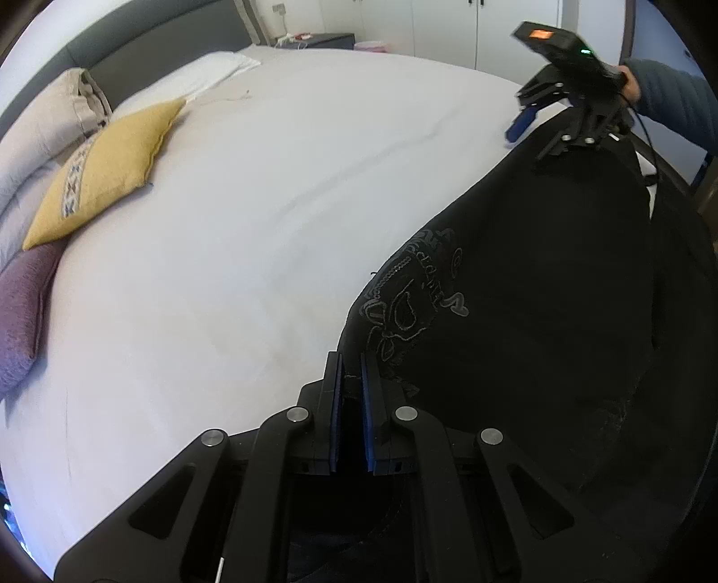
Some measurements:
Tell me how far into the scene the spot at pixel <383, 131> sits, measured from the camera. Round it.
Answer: 34 cm
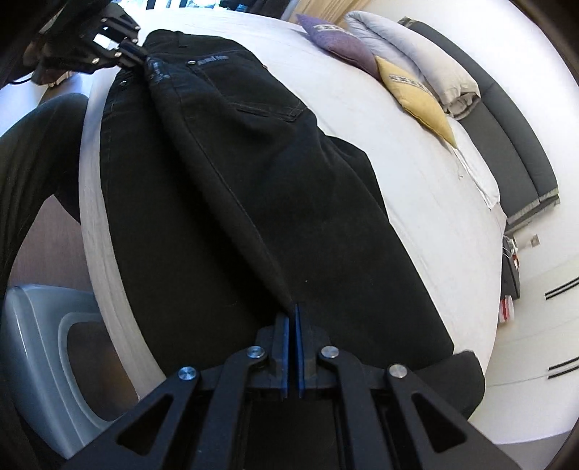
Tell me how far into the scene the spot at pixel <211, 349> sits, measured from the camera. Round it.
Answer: 11 cm
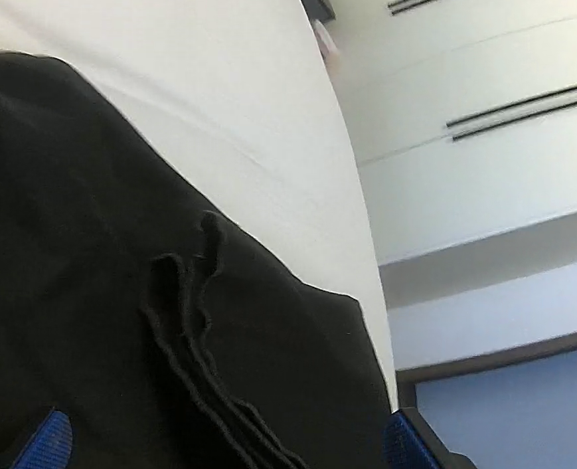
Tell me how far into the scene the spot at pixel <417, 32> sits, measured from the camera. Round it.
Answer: 169 cm
